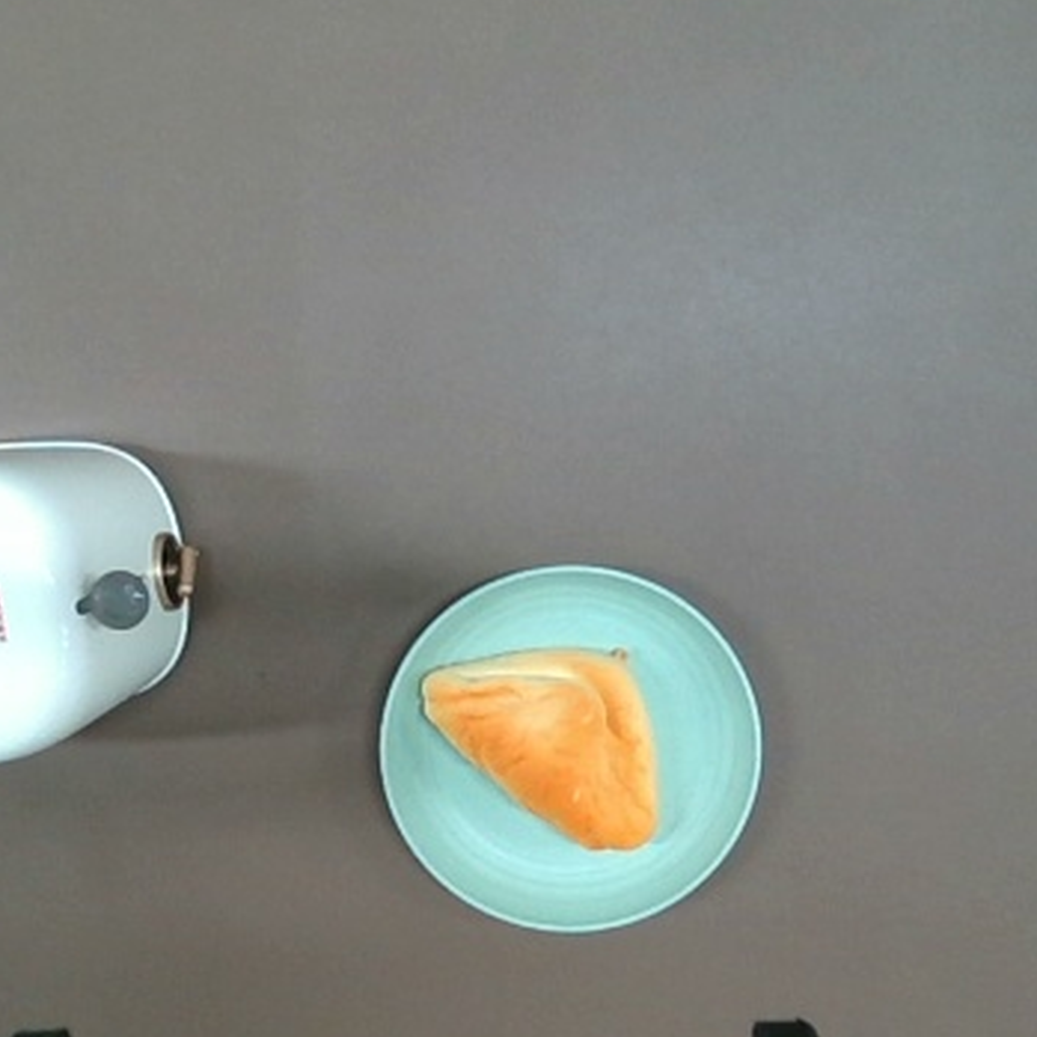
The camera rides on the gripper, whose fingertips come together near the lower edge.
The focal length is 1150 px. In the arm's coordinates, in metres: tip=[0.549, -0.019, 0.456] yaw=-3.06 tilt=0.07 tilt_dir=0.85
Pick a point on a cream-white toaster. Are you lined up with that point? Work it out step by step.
Cream-white toaster: pixel (22, 681)
Where the gripper would land: (526, 569)
Offset right in the picture ≈ -0.199 m
Offset up in the picture ≈ -0.022 m
Picture right, in the arm's axes = (cos(yaw), sin(yaw)) = (cos(-3.06), sin(-3.06)) = (-0.997, -0.082)
Picture up, in the arm's axes = (-sin(yaw), cos(yaw)) = (0.082, -0.997)
Move = offset right × picture right + offset up × picture up = -0.199 × (-0.997, -0.082) + (-0.022) × (0.082, -0.997) = (0.197, 0.038) m
Goal = tip + move = (0.549, -0.019) + (0.197, 0.038) = (0.746, 0.019) m
Length of the move = √(0.197² + 0.038²) = 0.201 m
Lined up (within 0.02 m)? 0.201 ≥ 0.02, so no
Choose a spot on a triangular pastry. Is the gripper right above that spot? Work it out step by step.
Triangular pastry: pixel (554, 744)
Where the gripper would land: (526, 569)
Offset right in the picture ≈ 0.014 m
Offset up in the picture ≈ -0.084 m
Picture right, in the arm's axes = (cos(yaw), sin(yaw)) = (cos(-3.06), sin(-3.06)) = (-0.997, -0.082)
Picture up, in the arm's axes = (-sin(yaw), cos(yaw)) = (0.082, -0.997)
Move = offset right × picture right + offset up × picture up = 0.014 × (-0.997, -0.082) + (-0.084) × (0.082, -0.997) = (-0.021, 0.083) m
Goal = tip + move = (0.549, -0.019) + (-0.021, 0.083) = (0.528, 0.064) m
Length of the move = √((-0.021)² + 0.083²) = 0.086 m
Lined up (within 0.02 m)? 0.086 ≥ 0.02, so no
